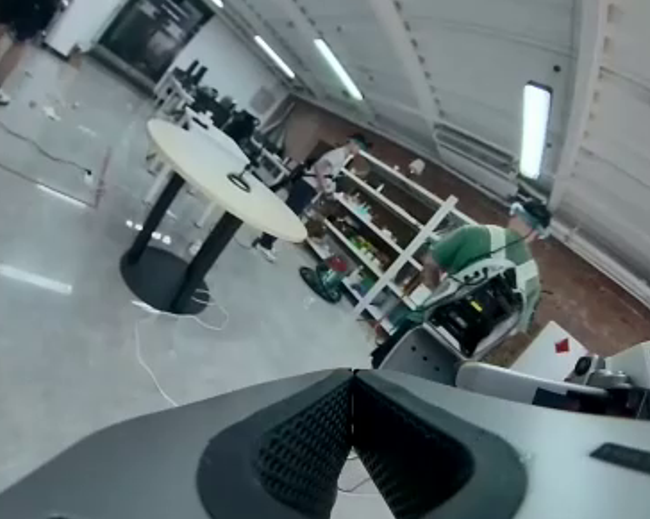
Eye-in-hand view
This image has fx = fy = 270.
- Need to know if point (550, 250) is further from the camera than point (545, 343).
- yes
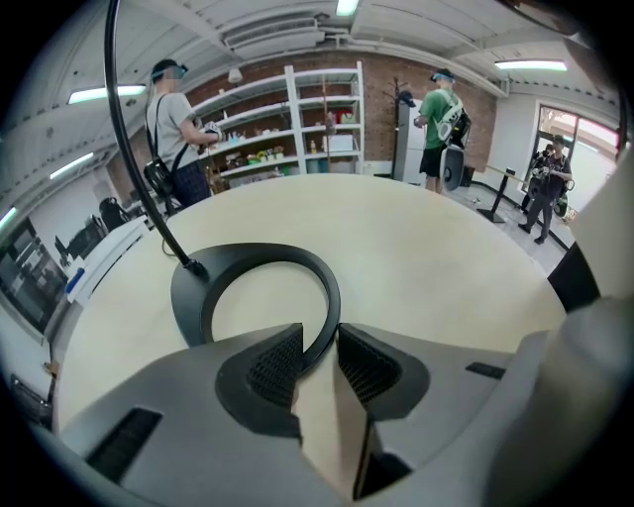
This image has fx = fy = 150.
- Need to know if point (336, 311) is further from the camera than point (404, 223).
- no
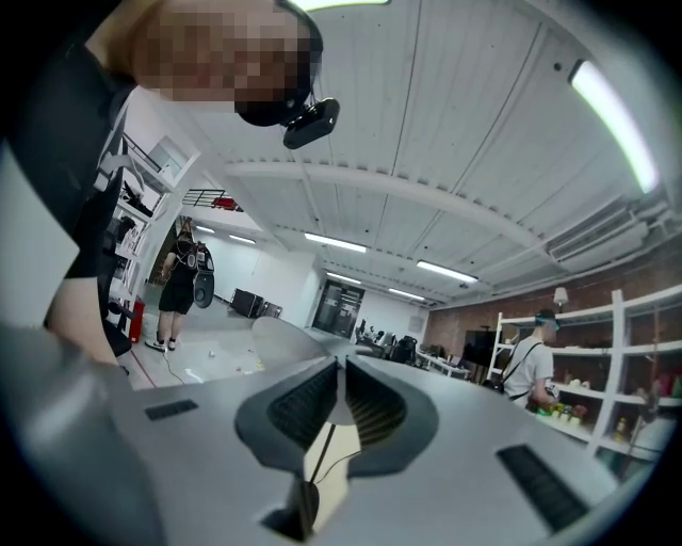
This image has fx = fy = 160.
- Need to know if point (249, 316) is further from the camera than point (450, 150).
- yes
